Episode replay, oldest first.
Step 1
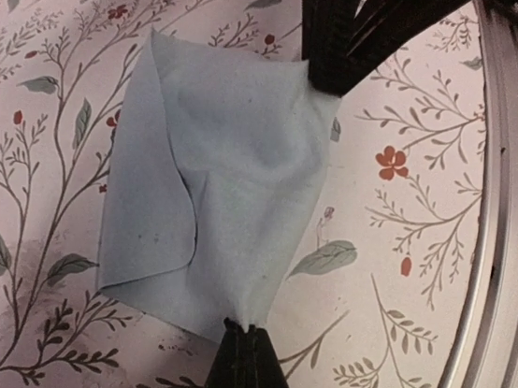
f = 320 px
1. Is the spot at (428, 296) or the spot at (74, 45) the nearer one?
the spot at (428, 296)
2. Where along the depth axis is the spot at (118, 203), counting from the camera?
about 0.126 meters
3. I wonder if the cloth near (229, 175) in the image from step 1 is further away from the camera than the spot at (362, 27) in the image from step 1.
yep
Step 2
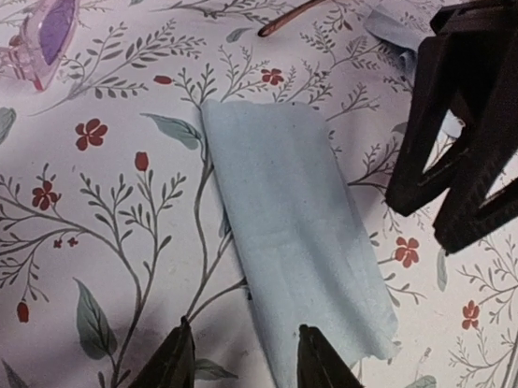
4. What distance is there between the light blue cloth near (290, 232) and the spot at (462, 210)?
about 0.074 meters
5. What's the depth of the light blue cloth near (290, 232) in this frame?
about 0.141 meters
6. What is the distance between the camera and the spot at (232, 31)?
about 0.183 meters
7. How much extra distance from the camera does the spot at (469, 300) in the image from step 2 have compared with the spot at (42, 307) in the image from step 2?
about 0.056 meters
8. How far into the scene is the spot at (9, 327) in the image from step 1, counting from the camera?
about 0.104 meters
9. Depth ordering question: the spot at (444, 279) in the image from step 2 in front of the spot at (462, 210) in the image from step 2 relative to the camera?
nope
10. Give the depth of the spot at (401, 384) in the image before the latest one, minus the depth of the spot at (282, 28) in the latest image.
-0.086 meters
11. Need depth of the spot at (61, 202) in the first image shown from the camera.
about 0.125 meters
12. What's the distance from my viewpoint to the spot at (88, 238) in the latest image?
about 0.115 meters
